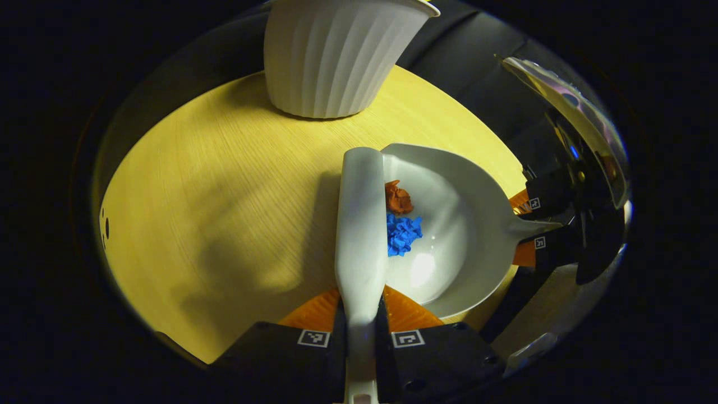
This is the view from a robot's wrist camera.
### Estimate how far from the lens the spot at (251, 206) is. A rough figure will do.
The spot at (251, 206) sits about 16 cm away.

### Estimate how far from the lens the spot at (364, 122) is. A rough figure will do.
The spot at (364, 122) sits about 22 cm away.

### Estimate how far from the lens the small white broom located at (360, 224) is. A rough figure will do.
The small white broom located at (360, 224) sits about 11 cm away.

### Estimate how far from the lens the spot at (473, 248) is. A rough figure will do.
The spot at (473, 248) sits about 16 cm away.

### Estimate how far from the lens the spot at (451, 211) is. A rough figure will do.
The spot at (451, 211) sits about 17 cm away.

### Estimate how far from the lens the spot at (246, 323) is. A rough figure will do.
The spot at (246, 323) sits about 12 cm away.

